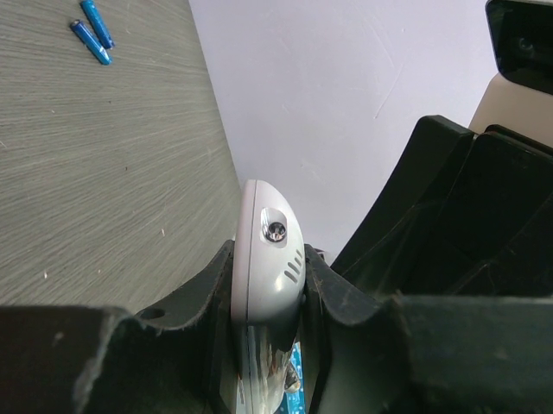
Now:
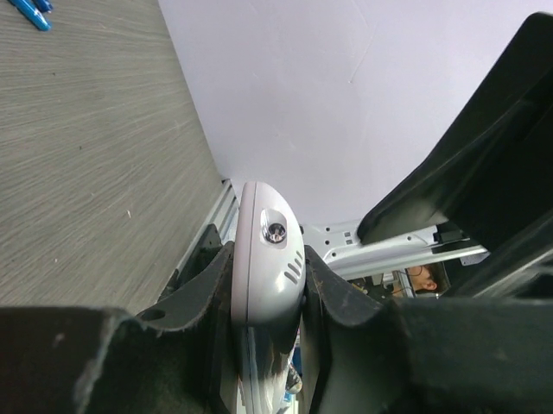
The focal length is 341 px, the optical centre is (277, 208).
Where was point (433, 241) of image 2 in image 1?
hidden
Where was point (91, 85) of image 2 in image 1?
[138, 113]
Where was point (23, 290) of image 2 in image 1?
[71, 296]
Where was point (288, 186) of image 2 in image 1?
[310, 215]
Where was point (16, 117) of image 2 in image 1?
[77, 139]
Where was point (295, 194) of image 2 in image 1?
[317, 223]
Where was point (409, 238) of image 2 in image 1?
hidden
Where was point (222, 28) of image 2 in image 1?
[256, 64]
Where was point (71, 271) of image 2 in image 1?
[111, 282]
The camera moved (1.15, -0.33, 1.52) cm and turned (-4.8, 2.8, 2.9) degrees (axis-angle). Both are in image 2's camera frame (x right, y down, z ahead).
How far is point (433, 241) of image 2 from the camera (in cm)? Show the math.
Same point in image 1: hidden, so can't triangulate
Estimated depth ≈ 45.7 cm
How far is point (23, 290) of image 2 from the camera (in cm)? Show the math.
Same point in image 1: (71, 296)
Lens distortion: small
Corrected for the turn = (71, 296) rotated by (4.8, -2.8, -2.9) degrees = (56, 279)
Shift in x = 56 - 23 = 33 px
Pixels from centre = 56 - 277 = -221 px
Depth = (focal length · move right - pixels from centre · move ahead) / shift = (341 · 1.15 - (-221) · 1.52) / 33 = (392.15 - (-335.92)) / 33 = 728.07 / 33 = 22.1 cm
